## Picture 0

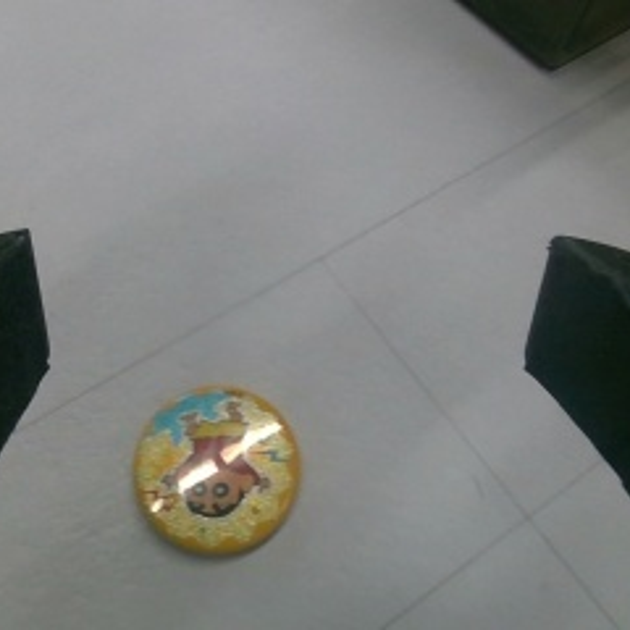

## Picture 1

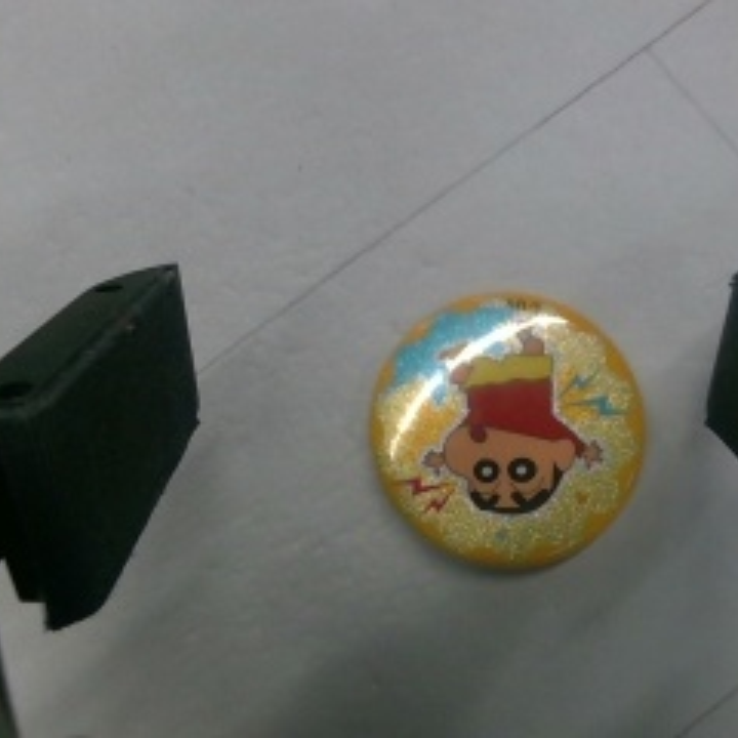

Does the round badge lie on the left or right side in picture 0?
Left
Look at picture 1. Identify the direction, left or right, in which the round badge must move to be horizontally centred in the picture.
Left
